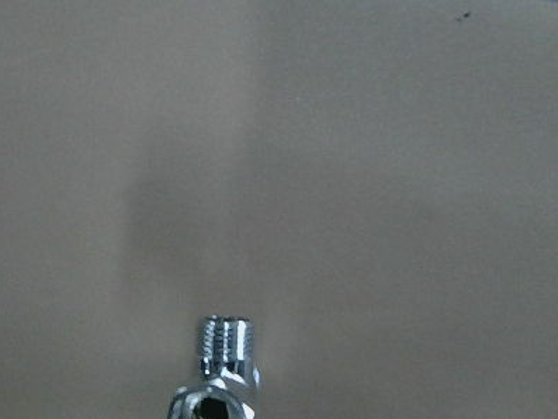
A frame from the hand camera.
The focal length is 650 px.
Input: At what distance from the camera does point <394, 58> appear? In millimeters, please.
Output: 256 mm
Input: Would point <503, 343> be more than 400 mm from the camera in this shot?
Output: no
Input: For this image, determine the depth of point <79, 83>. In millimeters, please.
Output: 262 mm
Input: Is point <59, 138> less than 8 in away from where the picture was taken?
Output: no
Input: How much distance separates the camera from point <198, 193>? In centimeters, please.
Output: 25.8 cm
